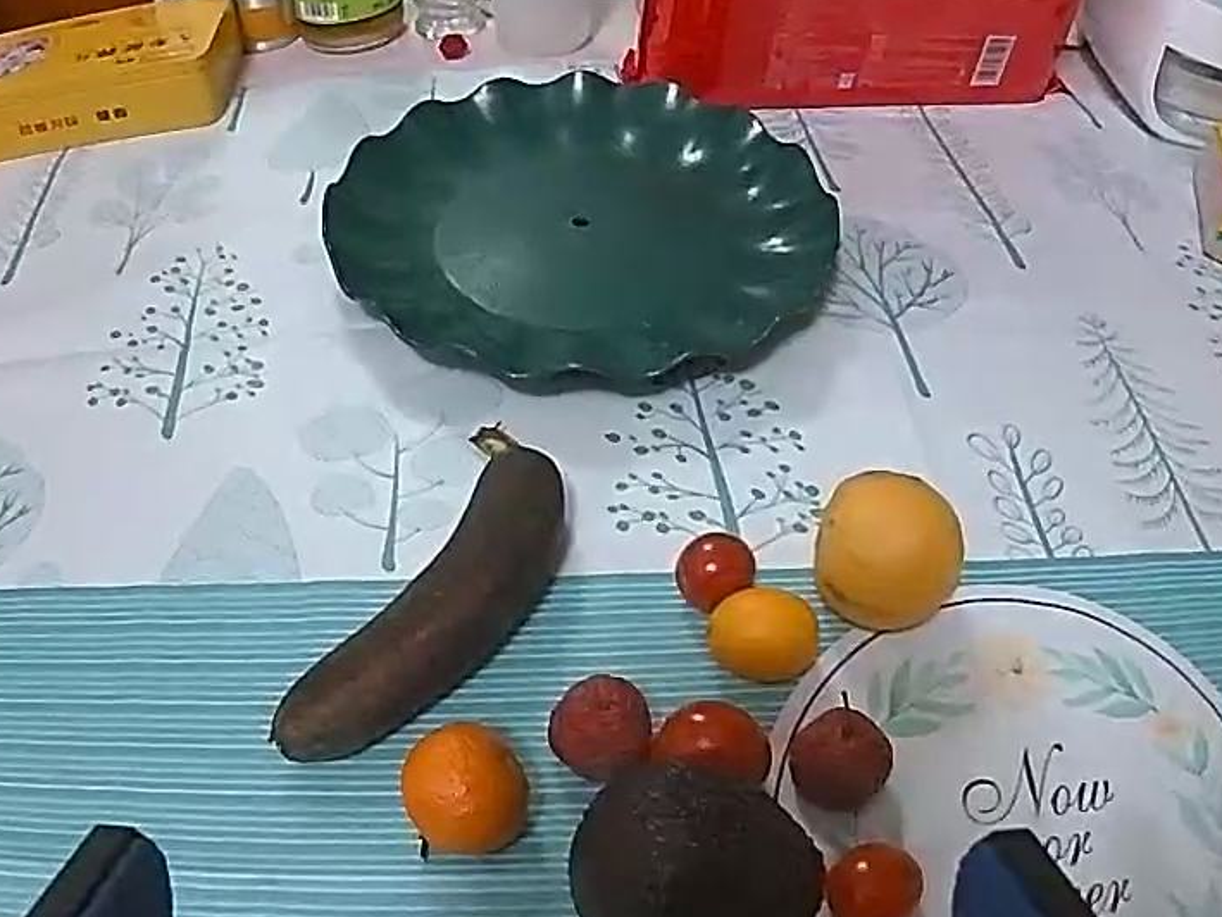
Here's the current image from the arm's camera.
If the blackened banana slid steadily leftward across the picture while the dark avocado stayed put, would their side-to-side gap shrink at first?
[A] no
[B] yes
A

Would pushing the dark avocado to the right, as seen from the camera, move it toward the blackened banana?
[A] yes
[B] no
B

